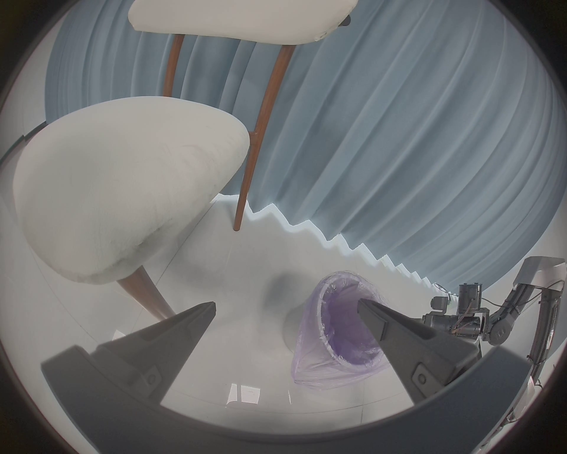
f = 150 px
Which of point column 276, row 322 and point column 318, row 204 is at the greater distance from the camera? Point column 318, row 204
Tell me if point column 374, row 271 is beyond 400 mm from the camera. Yes
How far off is point column 305, row 278 from whoever took this picture? (Unit: millimeters) Roughly 595 mm
Find the depth of point column 359, row 203. (Unit: millimeters) Roughly 585 mm
Please tell me the depth of point column 248, row 166 as seen from the camera. (Unit: millimeters) Roughly 409 mm
How much distance separates the camera from point column 207, row 345? (Unit: millimeters) Roughly 327 mm
